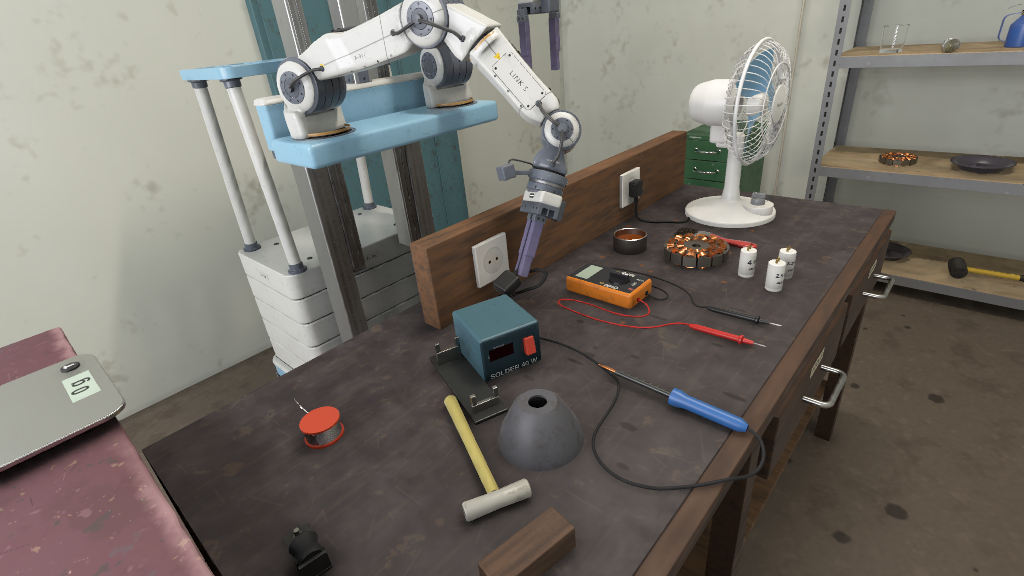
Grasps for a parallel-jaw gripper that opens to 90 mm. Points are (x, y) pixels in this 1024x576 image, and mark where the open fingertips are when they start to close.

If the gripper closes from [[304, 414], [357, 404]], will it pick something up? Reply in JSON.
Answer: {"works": false, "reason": "misses"}

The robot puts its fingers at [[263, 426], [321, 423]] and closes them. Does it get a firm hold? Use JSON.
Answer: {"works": false, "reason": "finger_hits_object"}

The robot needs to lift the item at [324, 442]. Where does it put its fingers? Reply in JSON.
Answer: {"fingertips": [[296, 442], [349, 421]]}

